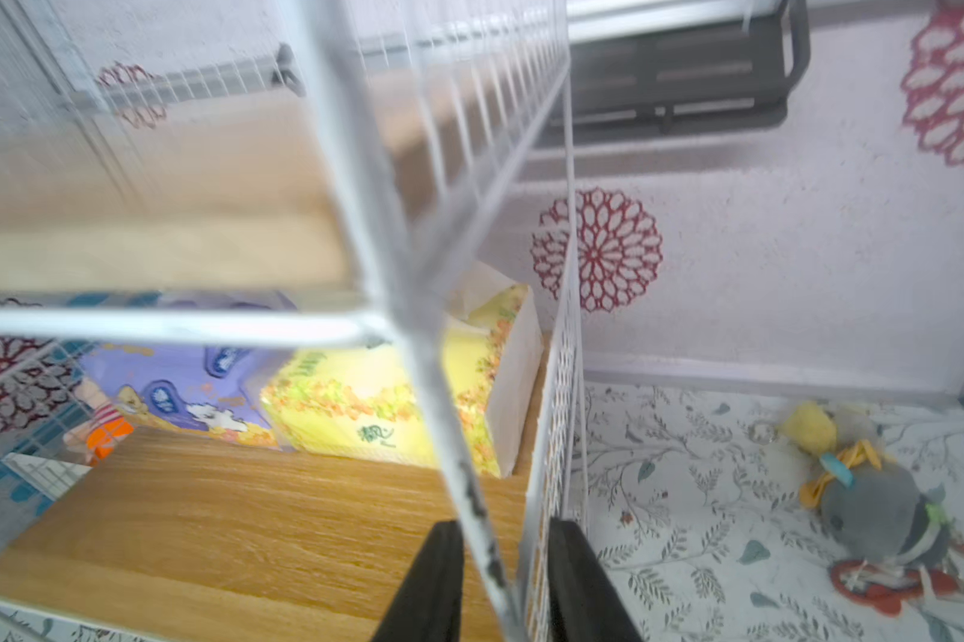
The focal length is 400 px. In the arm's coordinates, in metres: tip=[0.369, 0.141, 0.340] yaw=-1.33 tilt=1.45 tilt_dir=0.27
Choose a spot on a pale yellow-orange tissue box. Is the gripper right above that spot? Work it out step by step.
Pale yellow-orange tissue box: pixel (338, 402)
Spot straight below the gripper: (510, 560)
Error right in the image ≈ -0.087 m
Error up in the image ≈ 0.086 m
Image right, in the arm's axes = (cos(yaw), sin(yaw)) = (cos(-1.33), sin(-1.33)) = (0.238, -0.971)
Image up, in the arm's axes = (-sin(yaw), cos(yaw)) = (0.971, 0.238)
Move = error right · image right + error up · image up = -0.087 · (0.238, -0.971) + 0.086 · (0.971, 0.238) = (0.063, 0.105) m
Target = tip + move = (0.369, 0.141) + (0.063, 0.105) = (0.432, 0.246) m
Distance to move = √(0.063² + 0.105²) = 0.122 m
Lined up (within 0.02 m)? 0.122 ≥ 0.02, so no
